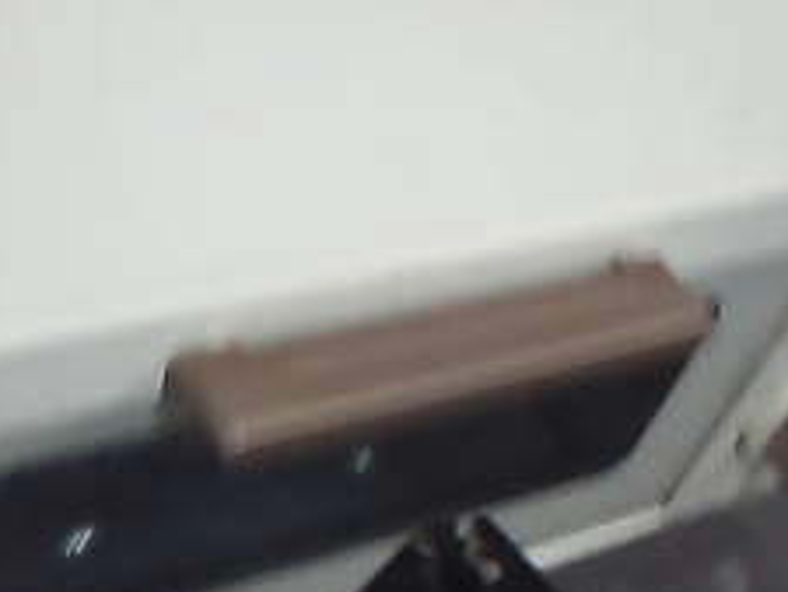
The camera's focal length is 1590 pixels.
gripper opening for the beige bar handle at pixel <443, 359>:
3 centimetres.
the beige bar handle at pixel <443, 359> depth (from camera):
36 centimetres.
